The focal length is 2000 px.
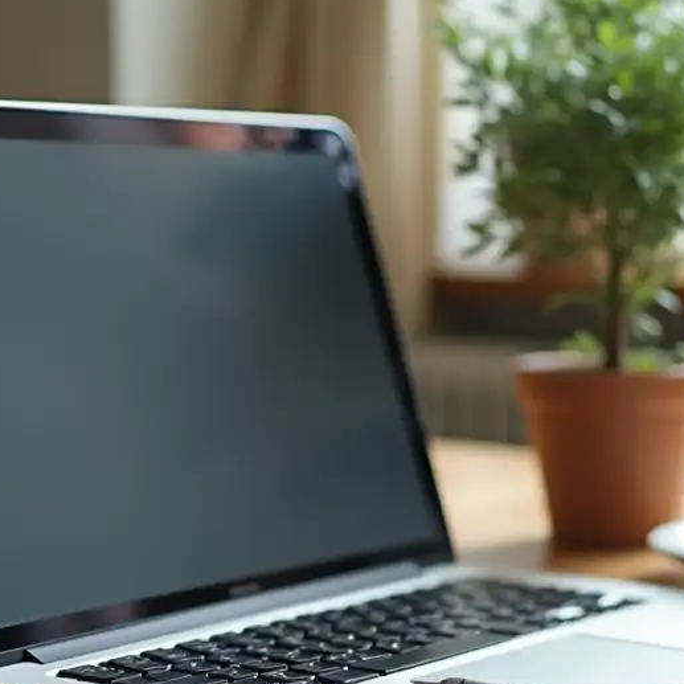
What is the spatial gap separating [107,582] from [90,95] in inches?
66.6

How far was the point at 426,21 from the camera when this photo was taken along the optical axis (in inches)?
96.0

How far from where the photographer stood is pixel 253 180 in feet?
3.70

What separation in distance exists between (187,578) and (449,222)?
1628 mm

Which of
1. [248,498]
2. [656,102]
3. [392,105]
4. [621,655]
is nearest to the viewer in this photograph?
[621,655]

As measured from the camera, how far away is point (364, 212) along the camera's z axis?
120cm

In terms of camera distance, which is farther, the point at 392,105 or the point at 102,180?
the point at 392,105

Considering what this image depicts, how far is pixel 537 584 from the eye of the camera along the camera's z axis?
105cm

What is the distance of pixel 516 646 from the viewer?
90cm

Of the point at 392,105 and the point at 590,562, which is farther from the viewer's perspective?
the point at 392,105

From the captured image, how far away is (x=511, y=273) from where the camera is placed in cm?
251

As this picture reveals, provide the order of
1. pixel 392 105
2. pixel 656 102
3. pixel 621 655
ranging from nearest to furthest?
pixel 621 655
pixel 656 102
pixel 392 105

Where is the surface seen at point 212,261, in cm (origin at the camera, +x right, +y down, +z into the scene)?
(-7, -4, 108)

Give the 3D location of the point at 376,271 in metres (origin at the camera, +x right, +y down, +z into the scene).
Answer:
(0.02, -0.04, 1.19)

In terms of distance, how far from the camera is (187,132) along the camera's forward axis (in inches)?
42.9

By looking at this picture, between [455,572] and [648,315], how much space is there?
4.35ft

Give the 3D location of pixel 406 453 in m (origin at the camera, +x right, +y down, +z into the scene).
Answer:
(0.04, 0.06, 1.15)

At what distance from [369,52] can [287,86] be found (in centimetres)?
17

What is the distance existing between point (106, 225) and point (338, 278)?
19 cm

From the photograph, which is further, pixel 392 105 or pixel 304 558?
pixel 392 105

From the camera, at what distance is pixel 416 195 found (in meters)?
2.42

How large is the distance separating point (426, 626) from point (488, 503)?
0.47 meters

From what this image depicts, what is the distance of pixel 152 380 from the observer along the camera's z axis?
1006 mm
